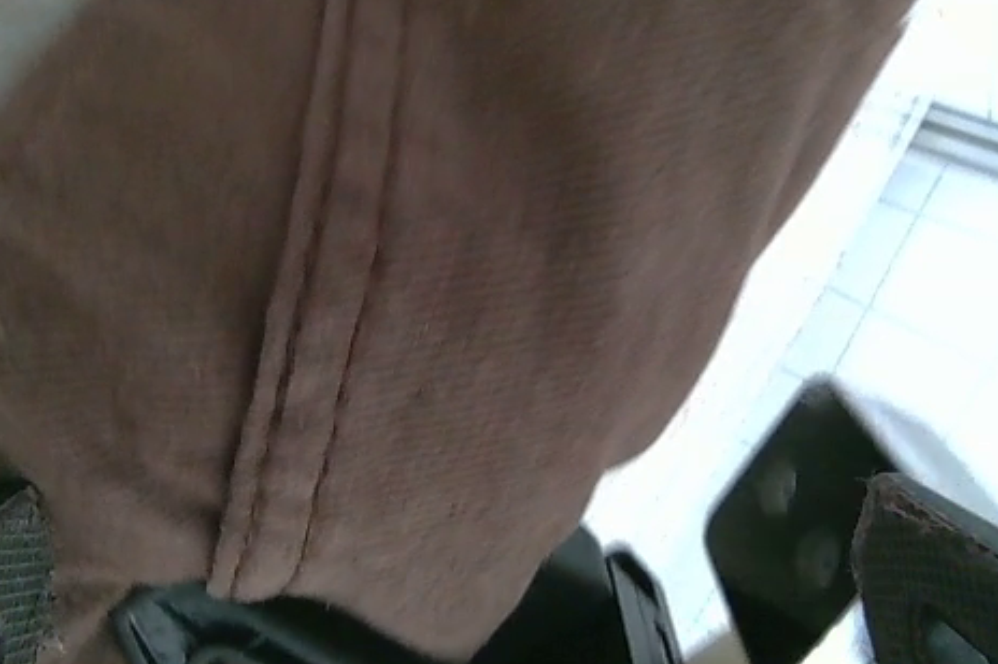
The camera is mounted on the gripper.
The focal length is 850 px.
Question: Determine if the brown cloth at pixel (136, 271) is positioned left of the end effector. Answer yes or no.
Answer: yes

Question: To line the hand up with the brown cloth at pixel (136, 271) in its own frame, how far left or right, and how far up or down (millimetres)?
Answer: 34 mm left, 29 mm up

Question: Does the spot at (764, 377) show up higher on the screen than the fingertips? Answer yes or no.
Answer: yes

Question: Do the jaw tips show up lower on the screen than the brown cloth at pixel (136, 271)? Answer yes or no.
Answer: yes

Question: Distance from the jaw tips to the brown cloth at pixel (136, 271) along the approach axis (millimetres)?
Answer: about 8 mm

